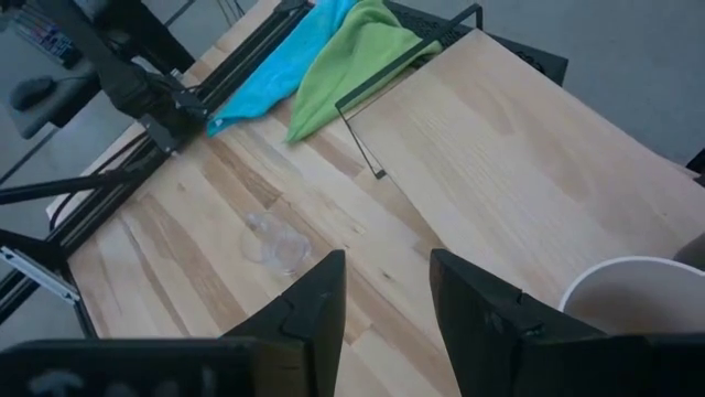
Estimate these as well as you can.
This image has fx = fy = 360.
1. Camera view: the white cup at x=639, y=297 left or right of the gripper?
Right for the white cup at x=639, y=297.
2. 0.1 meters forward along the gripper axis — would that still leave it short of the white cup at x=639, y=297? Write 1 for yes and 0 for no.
0
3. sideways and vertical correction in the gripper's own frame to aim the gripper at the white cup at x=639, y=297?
Go 0.151 meters to the right and 0.066 meters down.
